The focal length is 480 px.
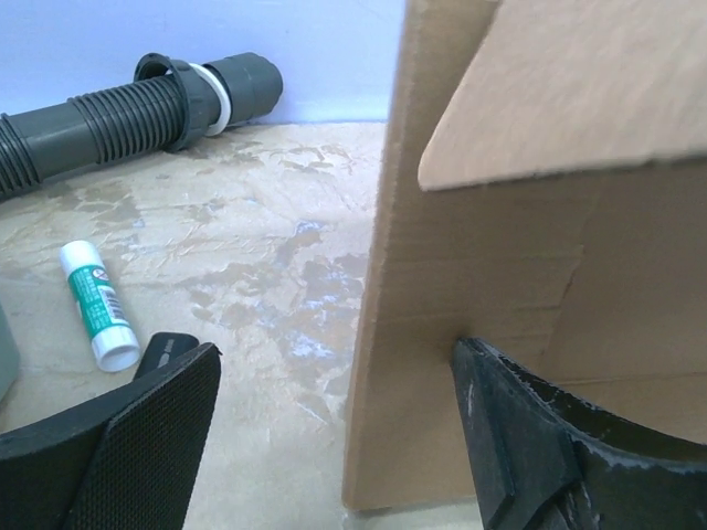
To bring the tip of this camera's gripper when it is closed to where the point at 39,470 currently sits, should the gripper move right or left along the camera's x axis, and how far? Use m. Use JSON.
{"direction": "left", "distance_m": 0.039}

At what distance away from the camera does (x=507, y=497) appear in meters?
0.101

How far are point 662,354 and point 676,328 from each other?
0.059 ft

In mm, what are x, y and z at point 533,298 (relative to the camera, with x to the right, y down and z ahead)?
(54, 10, 143)

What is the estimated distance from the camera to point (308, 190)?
1.190 feet

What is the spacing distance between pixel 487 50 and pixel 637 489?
79 millimetres

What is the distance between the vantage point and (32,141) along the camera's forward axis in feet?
0.986

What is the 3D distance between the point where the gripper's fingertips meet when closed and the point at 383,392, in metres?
0.020

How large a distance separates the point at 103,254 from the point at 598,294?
0.271 metres

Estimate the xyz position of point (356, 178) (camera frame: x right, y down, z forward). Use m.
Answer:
(0.002, -0.069, 0.382)

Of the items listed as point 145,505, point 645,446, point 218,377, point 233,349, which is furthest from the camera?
point 233,349

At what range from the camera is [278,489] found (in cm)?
20.7

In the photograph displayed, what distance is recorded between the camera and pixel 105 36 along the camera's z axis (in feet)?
1.244

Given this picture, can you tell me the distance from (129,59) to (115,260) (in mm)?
201

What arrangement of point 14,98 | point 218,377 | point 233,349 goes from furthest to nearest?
point 14,98 → point 233,349 → point 218,377

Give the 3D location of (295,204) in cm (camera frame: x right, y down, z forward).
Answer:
(-4.2, -4.4, 34.9)

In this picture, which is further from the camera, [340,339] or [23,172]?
[23,172]

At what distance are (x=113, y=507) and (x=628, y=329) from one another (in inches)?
8.11

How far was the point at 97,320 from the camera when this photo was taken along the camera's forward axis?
0.771 ft

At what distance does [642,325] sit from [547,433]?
15.9cm

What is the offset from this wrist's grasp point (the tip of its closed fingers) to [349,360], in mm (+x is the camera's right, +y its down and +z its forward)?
(1, 27, 110)

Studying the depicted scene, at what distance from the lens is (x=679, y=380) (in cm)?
23.9

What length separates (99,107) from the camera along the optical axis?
32.4 cm

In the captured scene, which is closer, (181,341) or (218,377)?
(218,377)

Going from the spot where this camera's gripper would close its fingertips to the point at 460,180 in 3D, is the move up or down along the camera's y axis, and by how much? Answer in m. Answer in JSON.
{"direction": "up", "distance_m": 0.042}

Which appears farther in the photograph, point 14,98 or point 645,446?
point 14,98

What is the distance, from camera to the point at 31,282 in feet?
0.887
